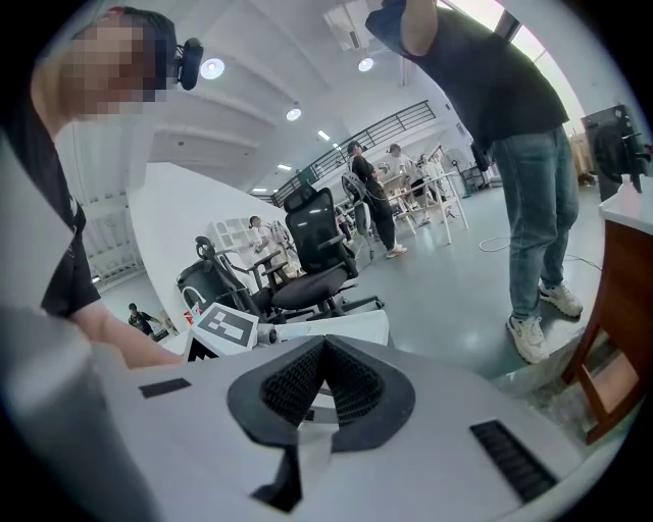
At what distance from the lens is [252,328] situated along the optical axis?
0.530ft

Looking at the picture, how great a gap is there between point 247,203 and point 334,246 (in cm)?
359.5

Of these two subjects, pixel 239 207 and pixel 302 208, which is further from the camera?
pixel 239 207

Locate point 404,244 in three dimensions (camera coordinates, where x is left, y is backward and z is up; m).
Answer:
(-1.287, -2.335, 0.256)

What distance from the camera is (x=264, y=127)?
4.95 meters

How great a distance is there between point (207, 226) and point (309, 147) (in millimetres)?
7027

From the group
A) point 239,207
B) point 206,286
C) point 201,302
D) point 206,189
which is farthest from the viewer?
point 239,207

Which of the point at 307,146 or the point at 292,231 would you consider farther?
the point at 307,146

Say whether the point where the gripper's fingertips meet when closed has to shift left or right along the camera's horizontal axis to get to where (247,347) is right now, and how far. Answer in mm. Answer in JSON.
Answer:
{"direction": "left", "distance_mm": 69}

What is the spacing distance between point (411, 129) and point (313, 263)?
5817 mm

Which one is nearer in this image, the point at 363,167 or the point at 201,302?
the point at 201,302

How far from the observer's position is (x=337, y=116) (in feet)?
17.81

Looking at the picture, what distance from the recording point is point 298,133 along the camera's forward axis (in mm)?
5894

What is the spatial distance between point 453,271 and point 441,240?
0.90m

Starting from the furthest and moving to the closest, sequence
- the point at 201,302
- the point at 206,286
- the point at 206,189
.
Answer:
the point at 206,189 > the point at 206,286 > the point at 201,302

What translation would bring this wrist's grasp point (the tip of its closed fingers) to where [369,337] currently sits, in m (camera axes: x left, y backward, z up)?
(-0.094, -0.171, -0.100)

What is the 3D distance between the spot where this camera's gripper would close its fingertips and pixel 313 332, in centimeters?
28.5

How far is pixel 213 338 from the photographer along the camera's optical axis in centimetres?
11.1

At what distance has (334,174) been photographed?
5562 mm

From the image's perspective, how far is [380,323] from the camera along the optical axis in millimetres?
300

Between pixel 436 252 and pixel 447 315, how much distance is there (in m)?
1.04

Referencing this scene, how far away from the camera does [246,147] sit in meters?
5.32

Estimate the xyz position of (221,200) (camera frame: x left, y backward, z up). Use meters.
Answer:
(2.400, -3.058, 1.387)

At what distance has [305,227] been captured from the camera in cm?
125.2

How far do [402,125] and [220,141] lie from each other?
668.2 centimetres

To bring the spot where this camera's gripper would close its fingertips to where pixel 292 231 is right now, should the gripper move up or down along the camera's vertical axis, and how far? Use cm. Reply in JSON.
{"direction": "up", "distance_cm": 30.3}

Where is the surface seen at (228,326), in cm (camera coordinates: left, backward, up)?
(10.2, -13.8, -7.0)
